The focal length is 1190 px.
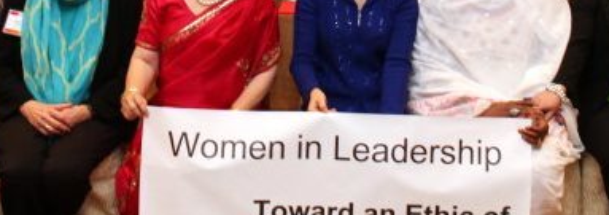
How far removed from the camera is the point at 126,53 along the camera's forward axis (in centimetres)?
393

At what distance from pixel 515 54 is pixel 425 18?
33 centimetres

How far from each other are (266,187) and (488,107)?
754 millimetres

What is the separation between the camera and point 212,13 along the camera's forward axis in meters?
3.76

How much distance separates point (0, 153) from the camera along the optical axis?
372cm

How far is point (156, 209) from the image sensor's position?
3.50m

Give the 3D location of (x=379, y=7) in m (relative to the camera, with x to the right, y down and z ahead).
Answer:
(0.24, -0.32, 3.85)

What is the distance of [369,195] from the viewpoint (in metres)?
3.47

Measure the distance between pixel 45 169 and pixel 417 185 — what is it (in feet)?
3.72

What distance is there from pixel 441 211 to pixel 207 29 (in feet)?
3.07

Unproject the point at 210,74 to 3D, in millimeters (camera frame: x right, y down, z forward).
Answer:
(-295, -106, 3775)

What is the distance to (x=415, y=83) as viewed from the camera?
391 cm

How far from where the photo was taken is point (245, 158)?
11.4ft

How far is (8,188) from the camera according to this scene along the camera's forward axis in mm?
3680

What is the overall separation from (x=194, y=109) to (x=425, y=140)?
0.68 metres

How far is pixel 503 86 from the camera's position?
3789mm

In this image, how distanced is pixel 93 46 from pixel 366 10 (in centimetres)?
88

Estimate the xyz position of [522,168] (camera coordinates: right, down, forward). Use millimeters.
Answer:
(628, 174, 3428)
